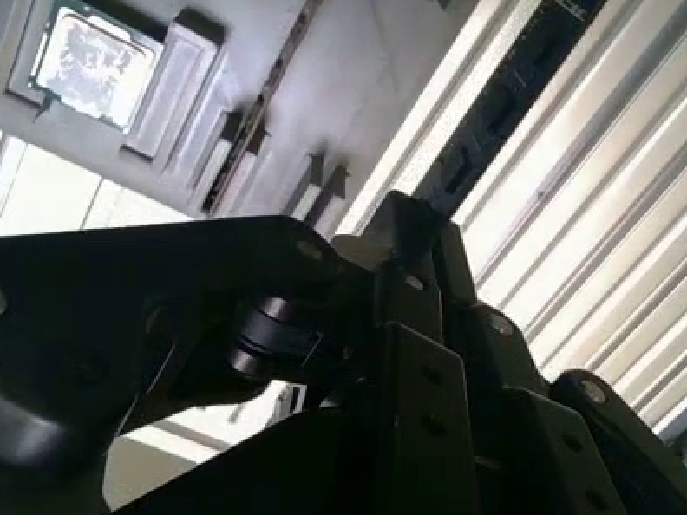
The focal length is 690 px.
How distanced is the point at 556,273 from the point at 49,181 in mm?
219

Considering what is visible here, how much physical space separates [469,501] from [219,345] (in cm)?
4.7

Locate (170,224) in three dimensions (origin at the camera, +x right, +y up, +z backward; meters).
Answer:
(-0.025, 0.005, -0.101)

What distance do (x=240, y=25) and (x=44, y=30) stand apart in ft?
0.214

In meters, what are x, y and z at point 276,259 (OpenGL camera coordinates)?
(-0.010, 0.000, -0.107)

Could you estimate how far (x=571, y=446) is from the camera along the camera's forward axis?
89 mm

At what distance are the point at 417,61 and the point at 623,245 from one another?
12.7cm

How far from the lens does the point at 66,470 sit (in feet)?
0.231

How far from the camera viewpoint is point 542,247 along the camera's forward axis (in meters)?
0.298

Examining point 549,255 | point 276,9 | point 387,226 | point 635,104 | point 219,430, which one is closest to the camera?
point 387,226

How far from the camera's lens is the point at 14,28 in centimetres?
23.9

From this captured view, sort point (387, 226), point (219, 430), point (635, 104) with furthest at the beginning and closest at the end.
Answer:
point (219, 430) > point (635, 104) > point (387, 226)

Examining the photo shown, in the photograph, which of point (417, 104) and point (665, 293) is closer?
point (417, 104)

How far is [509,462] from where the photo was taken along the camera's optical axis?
9.0 cm

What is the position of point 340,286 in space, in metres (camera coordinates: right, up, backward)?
(0.000, -0.005, -0.112)

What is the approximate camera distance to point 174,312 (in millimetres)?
91

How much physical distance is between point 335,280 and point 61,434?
5.2 cm

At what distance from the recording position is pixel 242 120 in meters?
0.260

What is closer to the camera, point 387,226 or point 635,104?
point 387,226

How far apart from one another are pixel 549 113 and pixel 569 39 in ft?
0.485

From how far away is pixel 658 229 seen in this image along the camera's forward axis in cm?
29.3

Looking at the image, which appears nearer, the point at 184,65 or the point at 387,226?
the point at 387,226

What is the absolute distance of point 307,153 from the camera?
0.267 m
